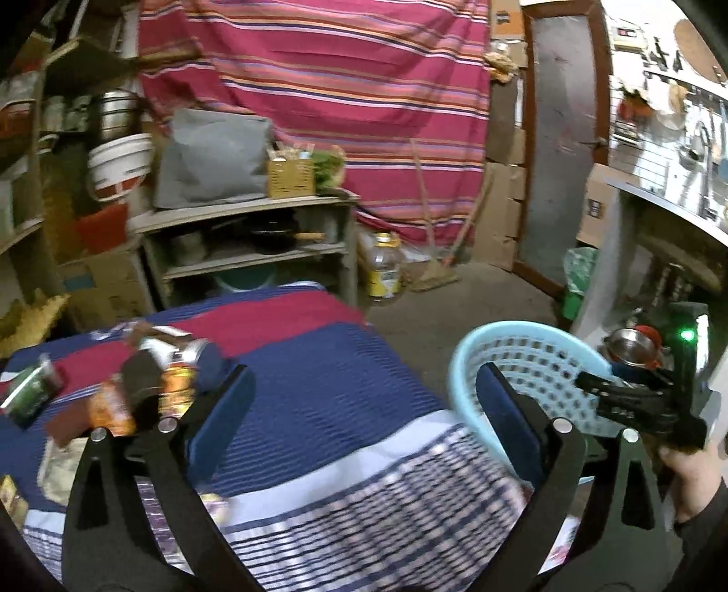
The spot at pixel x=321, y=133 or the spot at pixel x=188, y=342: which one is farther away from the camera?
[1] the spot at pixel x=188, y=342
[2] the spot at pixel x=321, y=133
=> 2
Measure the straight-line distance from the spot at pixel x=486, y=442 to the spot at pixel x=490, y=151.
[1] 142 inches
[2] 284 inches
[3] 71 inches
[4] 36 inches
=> 3
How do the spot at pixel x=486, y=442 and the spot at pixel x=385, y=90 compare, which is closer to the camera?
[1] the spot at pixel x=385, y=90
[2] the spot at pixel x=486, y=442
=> 2
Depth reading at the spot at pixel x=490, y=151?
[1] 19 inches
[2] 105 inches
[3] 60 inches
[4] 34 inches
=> 3
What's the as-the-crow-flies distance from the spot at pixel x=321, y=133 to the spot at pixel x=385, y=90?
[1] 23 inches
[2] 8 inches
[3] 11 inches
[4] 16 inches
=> 4
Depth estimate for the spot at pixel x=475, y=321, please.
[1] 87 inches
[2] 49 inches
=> 2
